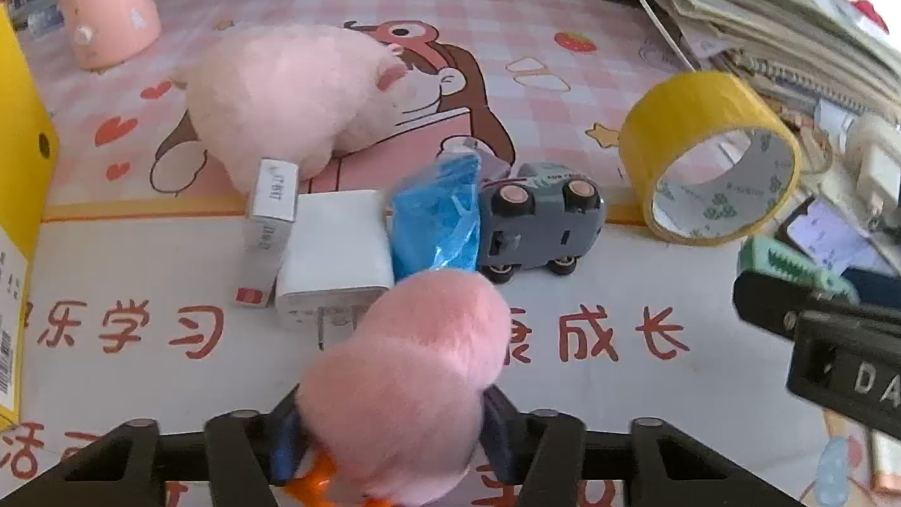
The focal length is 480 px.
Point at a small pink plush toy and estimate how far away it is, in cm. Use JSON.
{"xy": [416, 380], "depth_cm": 10.8}
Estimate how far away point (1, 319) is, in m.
0.156
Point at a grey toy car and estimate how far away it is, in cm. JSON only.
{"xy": [537, 220], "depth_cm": 17.4}
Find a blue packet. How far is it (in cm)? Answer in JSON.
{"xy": [440, 220], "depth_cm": 16.6}
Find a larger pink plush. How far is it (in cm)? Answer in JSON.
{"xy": [288, 99], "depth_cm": 18.4}
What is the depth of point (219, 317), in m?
0.184
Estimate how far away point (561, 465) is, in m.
0.078
